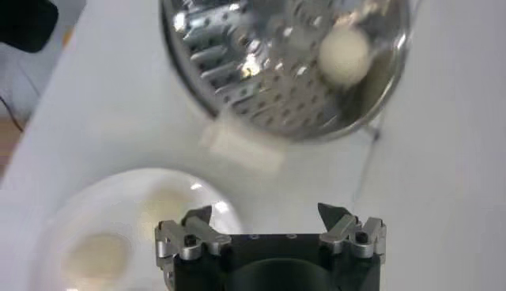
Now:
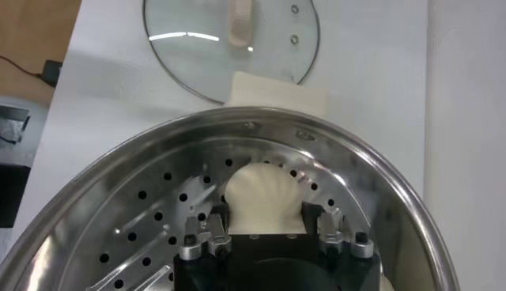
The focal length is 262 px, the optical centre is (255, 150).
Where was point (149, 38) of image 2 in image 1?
out of view
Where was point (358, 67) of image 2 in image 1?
out of view
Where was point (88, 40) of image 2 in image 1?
out of view
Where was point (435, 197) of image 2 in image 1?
[400, 82]
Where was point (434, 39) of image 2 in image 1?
out of view
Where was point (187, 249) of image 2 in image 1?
on the gripper
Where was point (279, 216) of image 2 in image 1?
out of view
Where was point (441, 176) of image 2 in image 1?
[409, 68]
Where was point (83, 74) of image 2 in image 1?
out of view
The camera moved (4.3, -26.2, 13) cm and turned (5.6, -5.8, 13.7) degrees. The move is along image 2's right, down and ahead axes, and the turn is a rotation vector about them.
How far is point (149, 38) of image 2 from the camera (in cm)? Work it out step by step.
In image 1: out of view, so can't triangulate
Depth by eye ~ 38.9 cm
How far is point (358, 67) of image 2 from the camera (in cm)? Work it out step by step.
In image 1: out of view, so can't triangulate
Depth by eye ~ 45.9 cm
